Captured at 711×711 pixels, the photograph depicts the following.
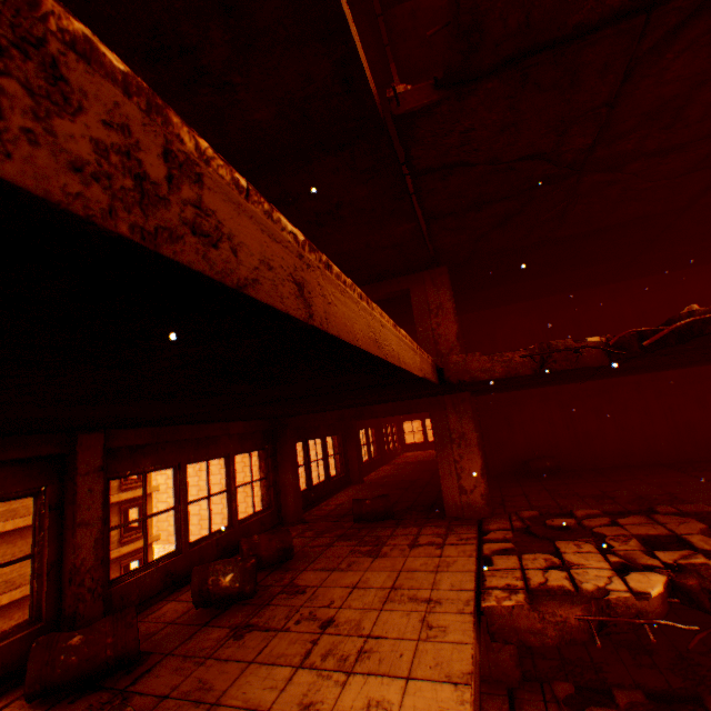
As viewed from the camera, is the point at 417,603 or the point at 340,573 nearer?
the point at 417,603

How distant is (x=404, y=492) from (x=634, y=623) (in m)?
7.17

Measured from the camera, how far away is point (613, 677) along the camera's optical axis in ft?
22.0

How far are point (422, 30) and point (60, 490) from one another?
892 cm

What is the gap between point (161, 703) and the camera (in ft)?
10.7

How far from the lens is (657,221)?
7.52 metres

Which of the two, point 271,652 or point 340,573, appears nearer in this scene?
point 271,652

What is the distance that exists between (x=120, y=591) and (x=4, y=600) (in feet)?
58.2

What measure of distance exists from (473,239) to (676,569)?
6029mm

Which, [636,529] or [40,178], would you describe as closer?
[40,178]

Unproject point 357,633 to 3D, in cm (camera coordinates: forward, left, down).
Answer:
(397, -2, 311)

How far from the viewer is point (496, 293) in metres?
11.1

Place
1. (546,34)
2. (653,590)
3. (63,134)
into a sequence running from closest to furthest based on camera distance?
(63,134), (546,34), (653,590)

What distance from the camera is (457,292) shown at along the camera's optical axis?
34.5 feet

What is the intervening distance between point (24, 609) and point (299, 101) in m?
24.4

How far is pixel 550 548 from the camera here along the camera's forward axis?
5699 millimetres

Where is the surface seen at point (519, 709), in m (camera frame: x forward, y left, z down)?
(6.36, -2.93, 6.33)

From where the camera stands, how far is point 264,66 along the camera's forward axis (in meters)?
3.32

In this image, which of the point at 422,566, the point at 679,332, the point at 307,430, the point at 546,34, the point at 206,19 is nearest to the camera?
the point at 206,19

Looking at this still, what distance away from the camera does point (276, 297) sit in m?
1.01

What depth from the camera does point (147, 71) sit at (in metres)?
3.24

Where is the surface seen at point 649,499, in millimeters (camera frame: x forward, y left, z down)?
(7320, -6051, 2962)

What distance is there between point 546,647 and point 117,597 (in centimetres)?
853
